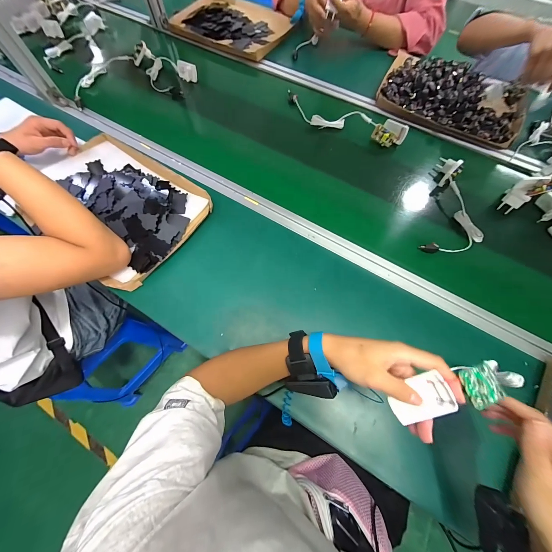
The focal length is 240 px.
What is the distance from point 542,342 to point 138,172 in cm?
86.2

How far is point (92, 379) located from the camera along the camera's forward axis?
3.446ft

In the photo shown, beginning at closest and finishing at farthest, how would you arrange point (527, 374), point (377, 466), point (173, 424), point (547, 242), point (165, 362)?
point (173, 424) → point (377, 466) → point (527, 374) → point (547, 242) → point (165, 362)

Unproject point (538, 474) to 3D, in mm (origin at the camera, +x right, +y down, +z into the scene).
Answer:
(253, 191, 235)

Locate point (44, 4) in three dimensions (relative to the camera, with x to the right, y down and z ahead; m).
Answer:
(-0.819, -0.959, 0.865)

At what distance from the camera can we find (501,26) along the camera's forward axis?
0.570 m

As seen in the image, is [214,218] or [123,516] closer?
[123,516]

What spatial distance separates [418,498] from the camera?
1.156 ft

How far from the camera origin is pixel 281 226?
1.688 ft

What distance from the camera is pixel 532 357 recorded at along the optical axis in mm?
417

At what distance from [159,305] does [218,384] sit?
0.680 ft

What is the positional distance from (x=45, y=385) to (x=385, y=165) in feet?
3.327

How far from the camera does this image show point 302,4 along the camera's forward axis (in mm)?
794

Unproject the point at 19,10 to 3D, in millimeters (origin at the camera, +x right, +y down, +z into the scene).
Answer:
(-898, -929, 856)

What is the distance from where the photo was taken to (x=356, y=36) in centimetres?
79.2

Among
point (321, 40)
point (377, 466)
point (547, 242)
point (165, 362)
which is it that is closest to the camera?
point (377, 466)

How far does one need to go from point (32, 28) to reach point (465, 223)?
57.92 inches

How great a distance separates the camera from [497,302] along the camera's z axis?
81.1cm

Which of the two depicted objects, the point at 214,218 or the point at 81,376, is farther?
the point at 81,376

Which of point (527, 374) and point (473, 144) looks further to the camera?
point (473, 144)

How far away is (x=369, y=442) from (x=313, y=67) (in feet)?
3.327

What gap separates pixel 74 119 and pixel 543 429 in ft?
3.539

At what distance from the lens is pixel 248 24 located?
83.2 cm
